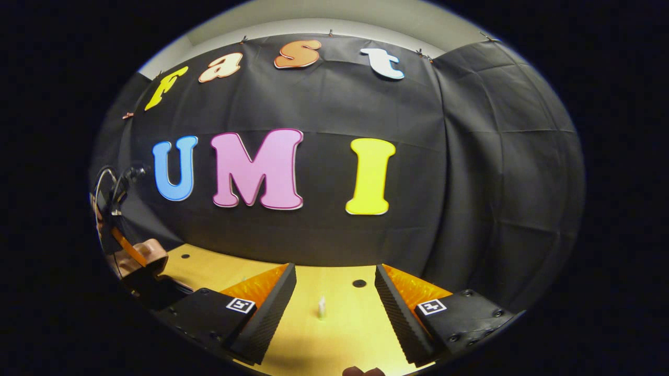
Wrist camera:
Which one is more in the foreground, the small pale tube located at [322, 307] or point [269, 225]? The small pale tube located at [322, 307]
